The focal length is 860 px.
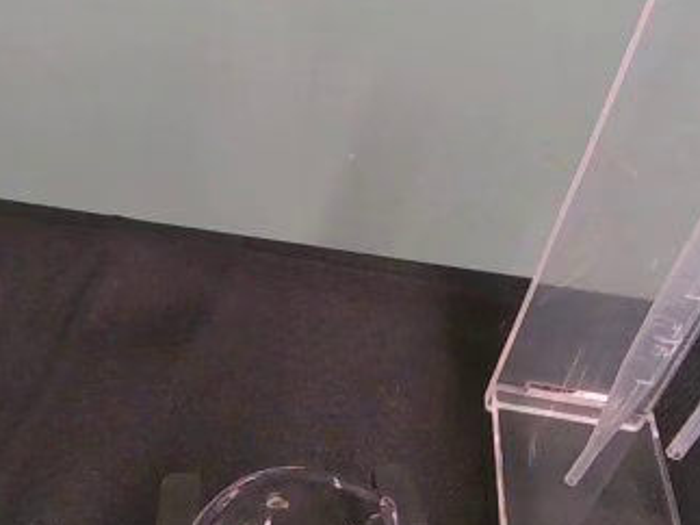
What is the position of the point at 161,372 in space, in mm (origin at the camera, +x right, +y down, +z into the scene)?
(-55, 32, 245)

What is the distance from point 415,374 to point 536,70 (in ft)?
1.112

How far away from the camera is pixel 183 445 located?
22.9 cm

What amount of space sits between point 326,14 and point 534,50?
0.431ft

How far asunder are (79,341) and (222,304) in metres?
0.045

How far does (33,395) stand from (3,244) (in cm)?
6.2

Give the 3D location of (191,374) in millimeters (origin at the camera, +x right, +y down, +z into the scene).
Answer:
(-46, 32, 246)

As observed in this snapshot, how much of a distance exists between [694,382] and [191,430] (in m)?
0.153

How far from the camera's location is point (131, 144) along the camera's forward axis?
0.612 meters

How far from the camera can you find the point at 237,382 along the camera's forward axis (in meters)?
0.247

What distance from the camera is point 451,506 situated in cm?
23.6

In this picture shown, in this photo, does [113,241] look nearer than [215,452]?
No

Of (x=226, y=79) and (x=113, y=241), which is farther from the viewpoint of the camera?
(x=226, y=79)

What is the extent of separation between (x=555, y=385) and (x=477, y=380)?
22mm

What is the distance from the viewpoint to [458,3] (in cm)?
51.9

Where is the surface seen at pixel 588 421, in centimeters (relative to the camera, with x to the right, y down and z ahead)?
(6.8, 4.6, 26.0)

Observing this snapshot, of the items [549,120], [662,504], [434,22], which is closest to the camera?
[662,504]

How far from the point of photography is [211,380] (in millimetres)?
246

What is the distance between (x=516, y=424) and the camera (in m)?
0.258

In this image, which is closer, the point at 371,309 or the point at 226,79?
the point at 371,309

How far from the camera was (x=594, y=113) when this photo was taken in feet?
1.876

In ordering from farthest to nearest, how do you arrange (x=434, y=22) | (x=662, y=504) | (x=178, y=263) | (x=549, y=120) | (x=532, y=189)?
(x=532, y=189), (x=549, y=120), (x=434, y=22), (x=178, y=263), (x=662, y=504)

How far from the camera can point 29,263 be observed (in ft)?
0.871
